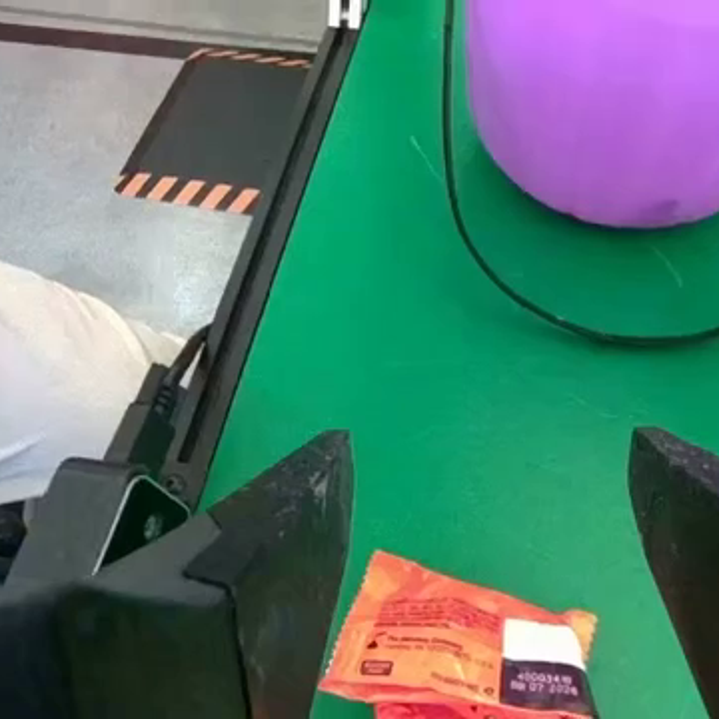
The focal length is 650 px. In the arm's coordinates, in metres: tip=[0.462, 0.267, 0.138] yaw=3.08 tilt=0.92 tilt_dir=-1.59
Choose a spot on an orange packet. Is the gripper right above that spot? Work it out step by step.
Orange packet: at (450, 646)
Where the gripper would land: (476, 603)
Offset right in the image ≈ -0.009 m
Offset up in the image ≈ -0.014 m
Image right, in the arm's axes = (cos(yaw), sin(yaw)) = (cos(3.08), sin(3.08)) = (-0.998, 0.062)
Image up, in the arm's axes = (-sin(yaw), cos(yaw)) = (-0.062, -0.998)
Move = offset right × image right + offset up × image up = -0.009 × (-0.998, 0.062) + (-0.014) × (-0.062, -0.998) = (0.010, 0.013) m
Goal = tip + move = (0.462, 0.267) + (0.010, 0.013) = (0.472, 0.280) m
Length of the move = √(0.010² + 0.013²) = 0.016 m
Lined up (within 0.02 m)? 0.016 < 0.02, so yes
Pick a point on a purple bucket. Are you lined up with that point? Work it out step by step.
Purple bucket: at (650, 100)
Where the gripper would land: (476, 603)
Offset right in the image ≈ 0.061 m
Offset up in the image ≈ 0.145 m
Image right, in the arm's axes = (cos(yaw), sin(yaw)) = (cos(3.08), sin(3.08)) = (-0.998, 0.062)
Image up, in the arm's axes = (-sin(yaw), cos(yaw)) = (-0.062, -0.998)
Move = offset right × image right + offset up × image up = 0.061 × (-0.998, 0.062) + 0.145 × (-0.062, -0.998) = (-0.070, -0.141) m
Goal = tip + move = (0.462, 0.267) + (-0.070, -0.141) = (0.392, 0.126) m
Length of the move = √((-0.070)² + (-0.141)²) = 0.157 m
Lined up (within 0.02 m)? 0.157 ≥ 0.02, so no
